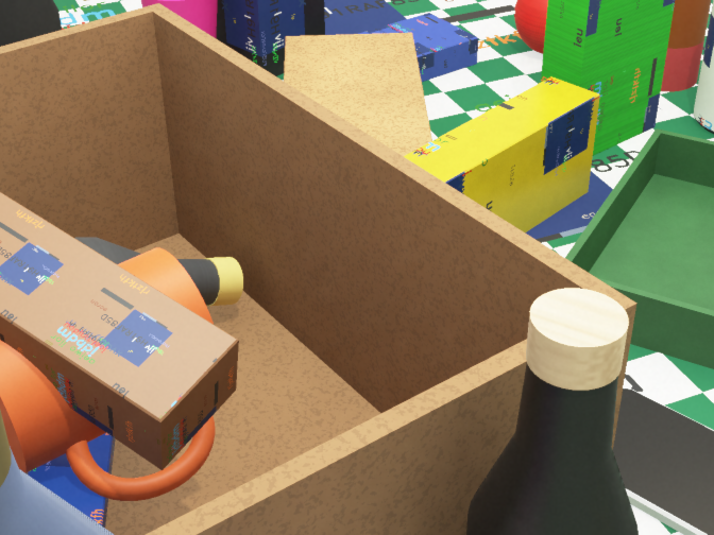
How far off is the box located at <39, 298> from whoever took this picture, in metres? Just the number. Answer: 0.466
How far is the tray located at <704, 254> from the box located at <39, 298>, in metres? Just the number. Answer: 0.485
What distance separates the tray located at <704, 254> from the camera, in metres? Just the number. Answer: 0.784
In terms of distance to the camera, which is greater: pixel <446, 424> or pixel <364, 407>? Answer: pixel <364, 407>
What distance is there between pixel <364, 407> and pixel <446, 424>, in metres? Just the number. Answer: 0.242
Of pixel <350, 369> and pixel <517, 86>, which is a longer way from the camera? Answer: pixel <517, 86>
